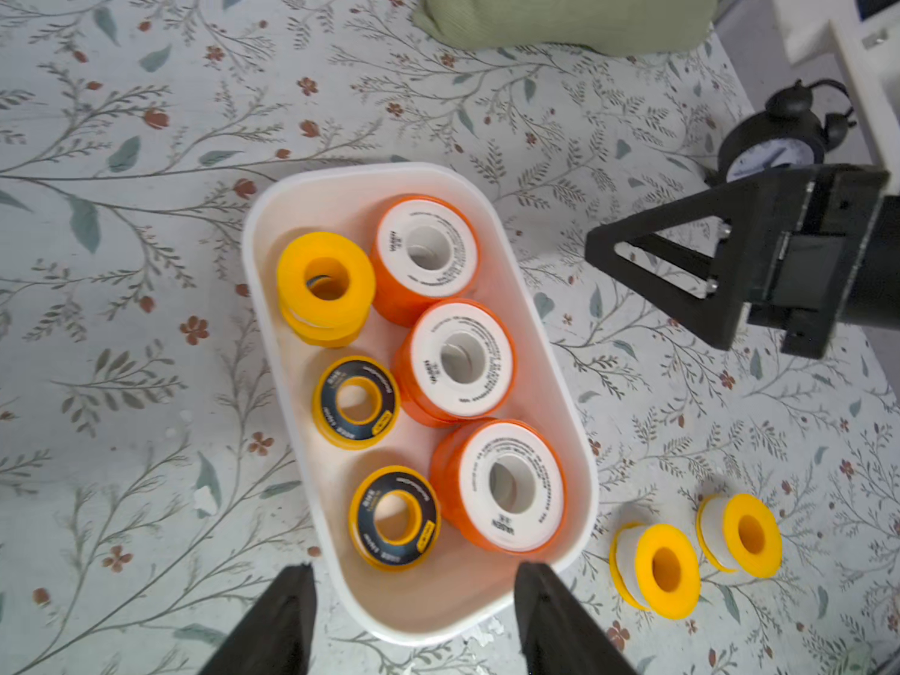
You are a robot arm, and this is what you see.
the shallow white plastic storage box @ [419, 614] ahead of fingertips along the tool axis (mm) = 66
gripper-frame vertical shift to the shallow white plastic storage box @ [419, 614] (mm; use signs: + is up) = -114
